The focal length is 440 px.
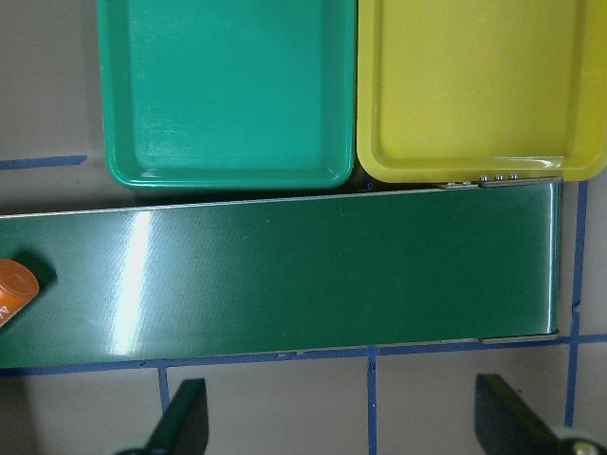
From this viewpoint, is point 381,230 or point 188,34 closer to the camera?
point 381,230

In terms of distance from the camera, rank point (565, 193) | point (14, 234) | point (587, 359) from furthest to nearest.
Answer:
point (587, 359), point (565, 193), point (14, 234)

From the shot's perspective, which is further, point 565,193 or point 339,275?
point 565,193

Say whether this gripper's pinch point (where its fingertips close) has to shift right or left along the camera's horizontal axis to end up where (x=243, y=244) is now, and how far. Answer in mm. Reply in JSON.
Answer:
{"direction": "left", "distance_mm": 71}

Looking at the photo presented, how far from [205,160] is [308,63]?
14.8 cm

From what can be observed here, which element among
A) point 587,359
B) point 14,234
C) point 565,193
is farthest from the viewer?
point 587,359

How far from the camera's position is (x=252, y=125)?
46.5cm

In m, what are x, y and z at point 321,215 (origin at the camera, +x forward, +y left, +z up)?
(0.415, -0.016, 0.011)

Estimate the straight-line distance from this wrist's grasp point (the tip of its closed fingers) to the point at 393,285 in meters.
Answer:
0.275

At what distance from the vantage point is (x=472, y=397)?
52.0 centimetres

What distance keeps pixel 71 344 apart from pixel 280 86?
333 mm

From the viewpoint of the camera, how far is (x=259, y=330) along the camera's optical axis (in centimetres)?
43.3

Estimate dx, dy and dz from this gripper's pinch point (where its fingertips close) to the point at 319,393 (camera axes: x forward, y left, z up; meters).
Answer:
(0.357, -0.004, -0.137)

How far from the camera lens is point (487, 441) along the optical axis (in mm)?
135

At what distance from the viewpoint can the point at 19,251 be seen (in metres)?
0.419

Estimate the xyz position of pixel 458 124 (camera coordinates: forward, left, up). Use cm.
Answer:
(46.7, -16.2, 10.9)

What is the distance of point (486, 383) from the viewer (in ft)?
0.449

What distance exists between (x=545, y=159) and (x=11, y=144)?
22.45 inches

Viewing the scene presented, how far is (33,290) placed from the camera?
0.410 meters

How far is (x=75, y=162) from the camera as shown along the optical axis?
47.2cm

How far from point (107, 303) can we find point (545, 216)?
0.428m

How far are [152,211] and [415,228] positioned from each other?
0.816 feet

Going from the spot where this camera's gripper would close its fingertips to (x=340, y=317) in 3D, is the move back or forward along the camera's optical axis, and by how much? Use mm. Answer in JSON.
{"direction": "forward", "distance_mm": 270}

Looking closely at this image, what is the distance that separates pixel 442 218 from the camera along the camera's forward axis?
41.6 centimetres

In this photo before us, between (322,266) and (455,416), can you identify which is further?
(455,416)

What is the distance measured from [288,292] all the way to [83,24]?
344mm

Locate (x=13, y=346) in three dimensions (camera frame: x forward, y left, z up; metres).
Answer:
(0.433, 0.288, -0.118)
